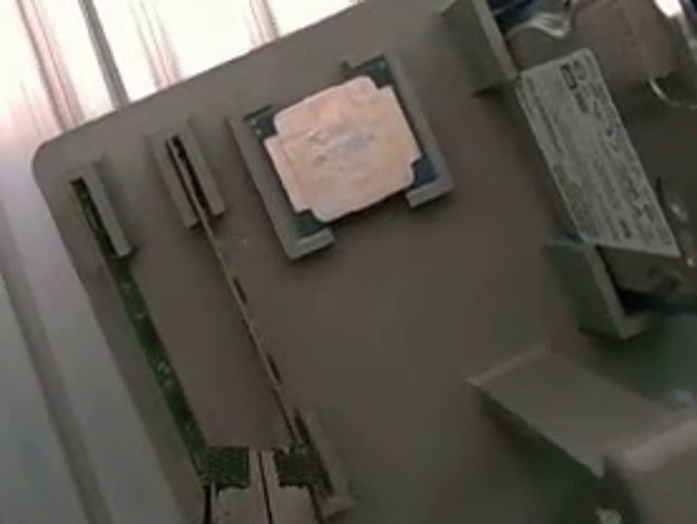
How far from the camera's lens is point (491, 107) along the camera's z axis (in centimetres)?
37.0

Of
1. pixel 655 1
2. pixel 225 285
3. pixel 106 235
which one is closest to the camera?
pixel 655 1

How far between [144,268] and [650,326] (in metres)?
0.174

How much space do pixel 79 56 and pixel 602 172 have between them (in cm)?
18.9

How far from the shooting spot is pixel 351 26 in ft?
1.193

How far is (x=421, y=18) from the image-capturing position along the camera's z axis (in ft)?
1.203

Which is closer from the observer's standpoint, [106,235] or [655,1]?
[655,1]

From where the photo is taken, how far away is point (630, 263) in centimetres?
32.1

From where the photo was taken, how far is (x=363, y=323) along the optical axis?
369 mm

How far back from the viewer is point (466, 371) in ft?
1.234

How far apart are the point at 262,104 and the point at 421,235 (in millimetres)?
75

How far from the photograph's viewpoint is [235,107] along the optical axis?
358 mm

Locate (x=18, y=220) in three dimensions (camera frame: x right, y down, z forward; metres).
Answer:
(-0.123, -0.015, 0.359)

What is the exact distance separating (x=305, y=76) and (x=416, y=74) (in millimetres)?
41

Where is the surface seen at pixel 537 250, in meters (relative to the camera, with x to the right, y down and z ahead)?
(0.068, -0.005, 0.377)

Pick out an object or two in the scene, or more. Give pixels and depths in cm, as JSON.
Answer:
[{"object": "ram", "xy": [255, 338], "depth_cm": 34.2}]

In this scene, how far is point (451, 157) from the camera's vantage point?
0.370 m
